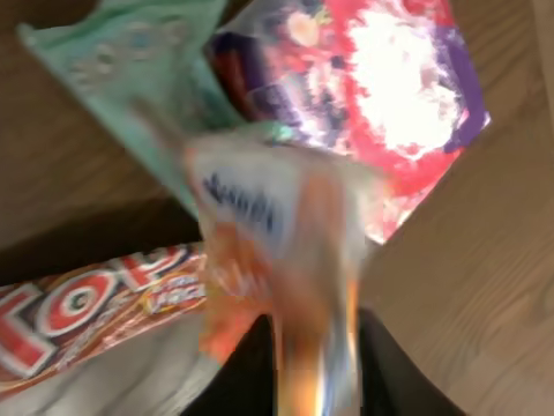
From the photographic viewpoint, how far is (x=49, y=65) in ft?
0.49

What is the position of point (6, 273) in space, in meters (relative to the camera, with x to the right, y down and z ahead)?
(-0.116, 0.028, 0.169)

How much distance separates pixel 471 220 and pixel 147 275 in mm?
264

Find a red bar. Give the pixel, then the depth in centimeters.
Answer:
[44,324], 14.7 centimeters

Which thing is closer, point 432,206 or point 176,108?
point 176,108

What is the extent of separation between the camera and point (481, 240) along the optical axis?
32.1 centimetres

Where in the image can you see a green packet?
[137, 69]

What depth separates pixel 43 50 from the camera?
0.492ft

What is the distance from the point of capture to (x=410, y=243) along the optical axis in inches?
10.99

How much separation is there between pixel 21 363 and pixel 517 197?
38.2cm

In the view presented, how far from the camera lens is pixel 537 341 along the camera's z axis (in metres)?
0.39

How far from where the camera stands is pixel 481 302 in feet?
1.09

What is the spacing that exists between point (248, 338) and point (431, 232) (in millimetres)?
245

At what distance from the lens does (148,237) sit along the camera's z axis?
19.3 centimetres

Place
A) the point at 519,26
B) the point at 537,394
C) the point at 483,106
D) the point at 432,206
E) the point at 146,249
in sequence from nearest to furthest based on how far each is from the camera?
the point at 146,249 < the point at 483,106 < the point at 432,206 < the point at 519,26 < the point at 537,394

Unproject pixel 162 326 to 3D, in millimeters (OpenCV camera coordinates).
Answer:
(-60, 62, 202)

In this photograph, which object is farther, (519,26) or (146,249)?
(519,26)

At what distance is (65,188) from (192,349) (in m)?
0.11

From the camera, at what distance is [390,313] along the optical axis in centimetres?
28.0
